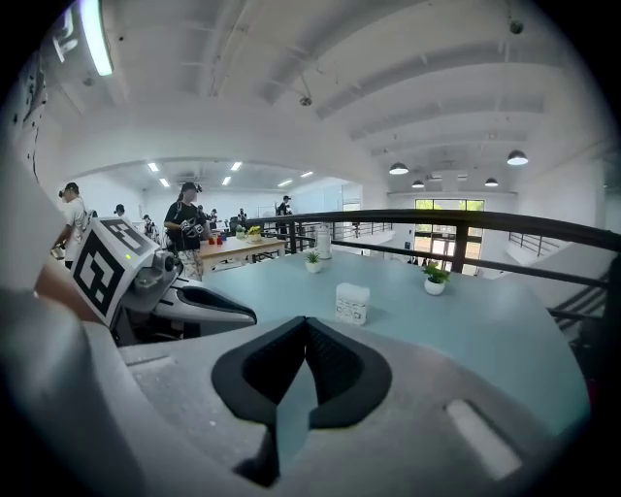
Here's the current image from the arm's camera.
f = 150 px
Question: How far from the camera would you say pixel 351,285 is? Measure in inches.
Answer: 12.9 in

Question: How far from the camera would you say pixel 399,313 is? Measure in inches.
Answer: 12.7 in

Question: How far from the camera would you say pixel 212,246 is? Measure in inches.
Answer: 56.1 in

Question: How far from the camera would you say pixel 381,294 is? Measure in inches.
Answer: 16.5 in

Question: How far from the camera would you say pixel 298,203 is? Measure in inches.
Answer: 216.6 in

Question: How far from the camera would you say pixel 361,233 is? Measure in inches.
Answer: 200.7 in

